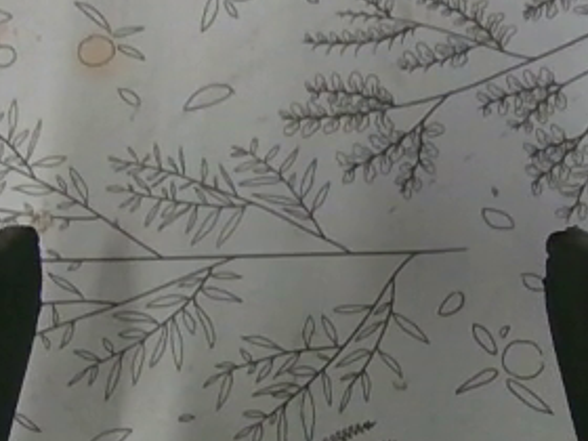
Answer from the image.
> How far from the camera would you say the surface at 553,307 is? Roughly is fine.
0.15 metres
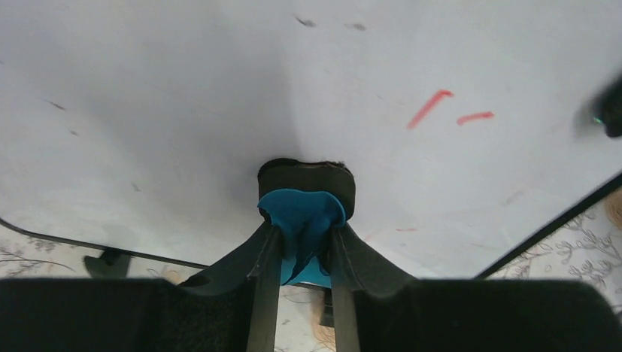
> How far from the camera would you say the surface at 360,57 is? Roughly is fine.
0.10 metres
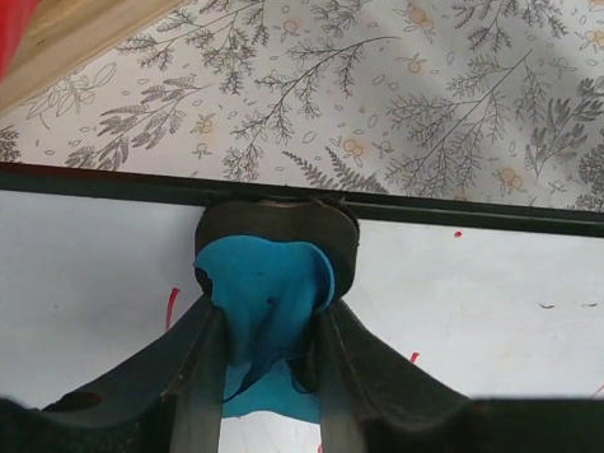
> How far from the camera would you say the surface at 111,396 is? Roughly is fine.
0.07 metres
